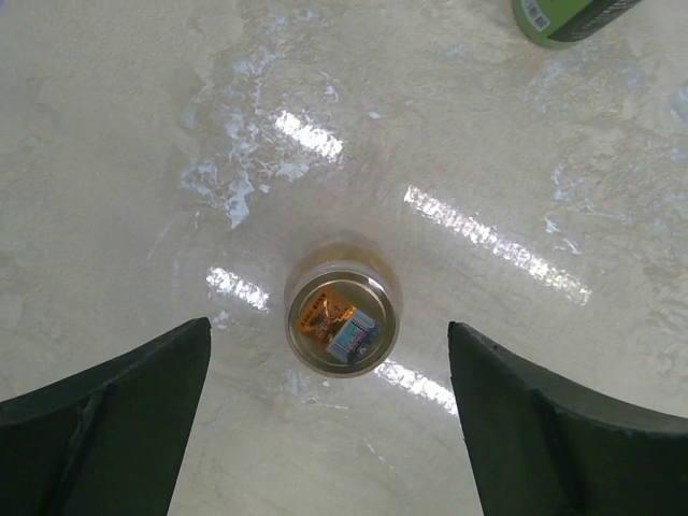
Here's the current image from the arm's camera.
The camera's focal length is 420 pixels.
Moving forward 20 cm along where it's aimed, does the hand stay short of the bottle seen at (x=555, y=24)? no
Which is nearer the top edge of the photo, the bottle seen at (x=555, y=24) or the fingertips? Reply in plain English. The bottle seen at (x=555, y=24) is nearer the top of the photo than the fingertips.
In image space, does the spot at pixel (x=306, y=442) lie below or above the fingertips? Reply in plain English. The spot at pixel (x=306, y=442) appears below the fingertips in the picture.
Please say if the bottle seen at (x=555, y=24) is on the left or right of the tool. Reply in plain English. Measured against the claw, the bottle seen at (x=555, y=24) lies right.
